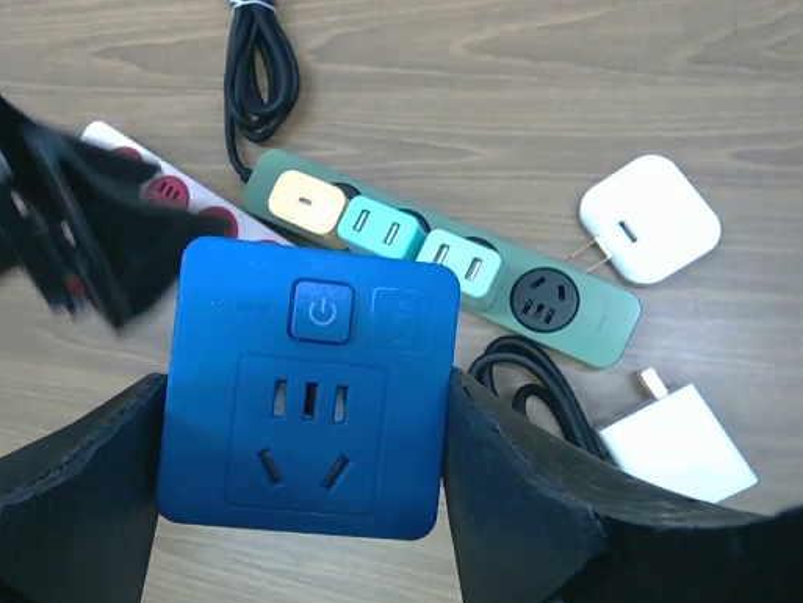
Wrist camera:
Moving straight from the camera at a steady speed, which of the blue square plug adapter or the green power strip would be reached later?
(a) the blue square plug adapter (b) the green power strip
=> (b)
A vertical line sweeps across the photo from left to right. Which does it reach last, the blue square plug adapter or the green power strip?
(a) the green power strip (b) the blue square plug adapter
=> (a)
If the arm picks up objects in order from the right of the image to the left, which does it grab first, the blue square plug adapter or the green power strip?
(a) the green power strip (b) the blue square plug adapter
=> (a)
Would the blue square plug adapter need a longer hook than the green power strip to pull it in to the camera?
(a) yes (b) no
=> (b)
